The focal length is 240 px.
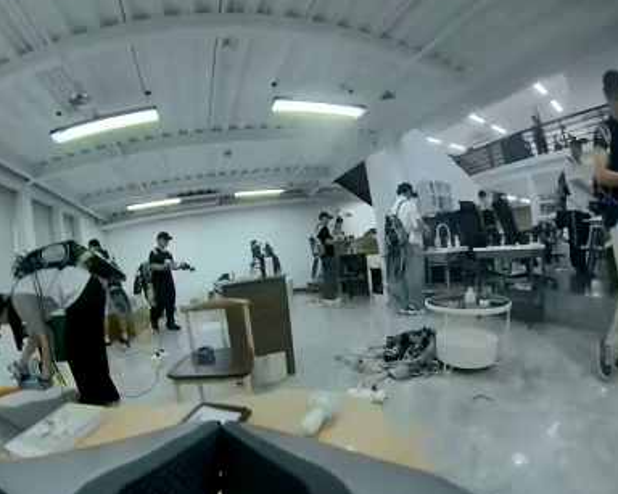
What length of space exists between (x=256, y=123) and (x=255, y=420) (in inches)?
151.62

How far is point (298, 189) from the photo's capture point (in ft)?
18.628

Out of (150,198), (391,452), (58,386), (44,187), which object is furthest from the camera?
(150,198)

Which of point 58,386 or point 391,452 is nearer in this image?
point 391,452

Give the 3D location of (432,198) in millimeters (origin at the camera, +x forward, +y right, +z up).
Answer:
(5296, 2574, 1046)

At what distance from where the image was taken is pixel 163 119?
2713 mm

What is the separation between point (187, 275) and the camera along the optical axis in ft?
14.348

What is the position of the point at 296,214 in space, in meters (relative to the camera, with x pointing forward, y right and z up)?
(5.617, -0.254, 0.718)

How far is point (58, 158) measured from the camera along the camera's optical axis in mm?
2322

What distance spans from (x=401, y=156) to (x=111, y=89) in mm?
4200

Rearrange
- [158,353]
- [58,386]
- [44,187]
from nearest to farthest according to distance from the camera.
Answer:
[58,386], [158,353], [44,187]

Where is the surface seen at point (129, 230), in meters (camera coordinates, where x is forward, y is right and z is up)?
(4.041, -3.476, 0.488)

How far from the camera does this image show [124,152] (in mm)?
2791

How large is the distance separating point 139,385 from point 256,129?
3.737 metres

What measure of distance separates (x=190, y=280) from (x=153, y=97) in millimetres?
3283

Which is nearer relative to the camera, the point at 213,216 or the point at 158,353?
the point at 158,353

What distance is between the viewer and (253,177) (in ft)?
16.684

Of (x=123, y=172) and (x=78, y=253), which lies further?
(x=123, y=172)

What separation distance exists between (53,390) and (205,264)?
3.796 metres

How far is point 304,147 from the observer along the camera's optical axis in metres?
4.670

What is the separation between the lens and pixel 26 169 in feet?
6.297

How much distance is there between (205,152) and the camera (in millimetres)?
3898

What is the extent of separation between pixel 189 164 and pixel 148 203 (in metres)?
1.124
